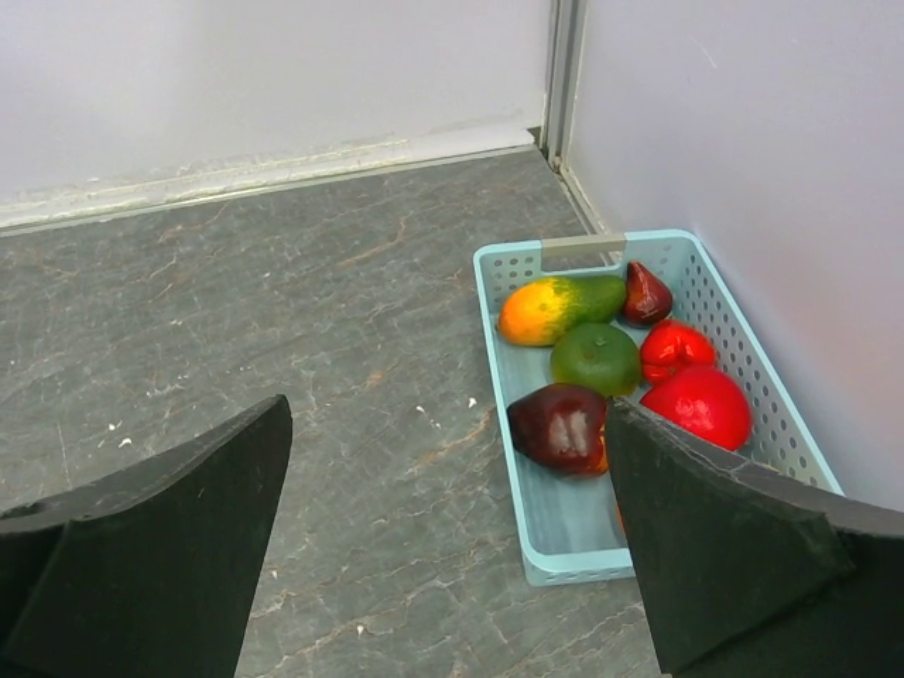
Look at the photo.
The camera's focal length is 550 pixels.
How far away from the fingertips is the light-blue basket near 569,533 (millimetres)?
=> 315 millimetres
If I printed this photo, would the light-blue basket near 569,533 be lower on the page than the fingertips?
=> yes
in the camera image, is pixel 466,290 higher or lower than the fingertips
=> higher
